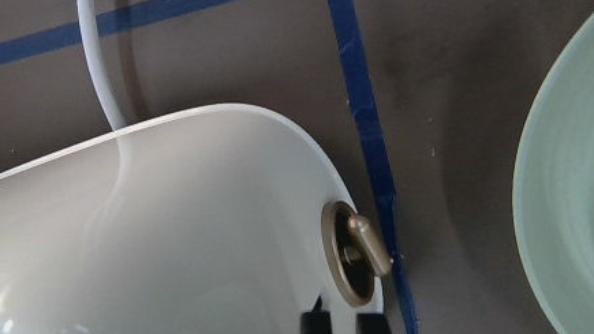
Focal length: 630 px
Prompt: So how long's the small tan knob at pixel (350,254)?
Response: 3.8 cm.

